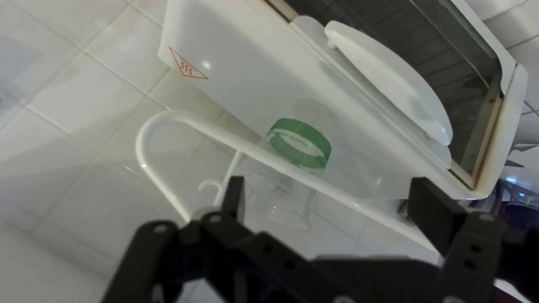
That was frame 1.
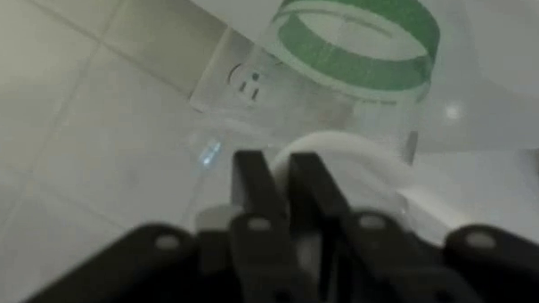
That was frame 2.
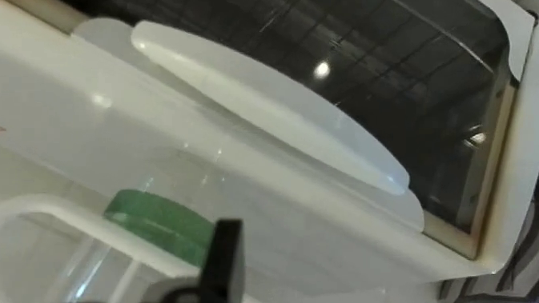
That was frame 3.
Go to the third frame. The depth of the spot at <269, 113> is 24.9 cm.
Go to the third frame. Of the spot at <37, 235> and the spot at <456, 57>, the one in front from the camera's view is the spot at <456, 57>.
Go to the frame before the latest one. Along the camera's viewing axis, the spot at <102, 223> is 44.9 cm out.
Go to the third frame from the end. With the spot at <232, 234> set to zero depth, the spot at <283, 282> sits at -2.7 cm.
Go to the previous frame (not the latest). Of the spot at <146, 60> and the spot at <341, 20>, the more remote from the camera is the spot at <146, 60>.
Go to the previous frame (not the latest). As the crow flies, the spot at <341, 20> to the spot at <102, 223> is 26.9 cm.
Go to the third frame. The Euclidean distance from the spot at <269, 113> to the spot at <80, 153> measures 18.4 cm.
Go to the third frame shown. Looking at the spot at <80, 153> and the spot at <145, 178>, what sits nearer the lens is the spot at <145, 178>.
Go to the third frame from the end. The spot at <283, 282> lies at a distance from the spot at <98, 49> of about 51.1 cm.
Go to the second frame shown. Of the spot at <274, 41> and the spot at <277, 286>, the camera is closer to the spot at <277, 286>.
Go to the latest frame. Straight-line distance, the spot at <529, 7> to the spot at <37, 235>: 43.3 cm.
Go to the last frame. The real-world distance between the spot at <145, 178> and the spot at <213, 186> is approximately 3.6 cm.
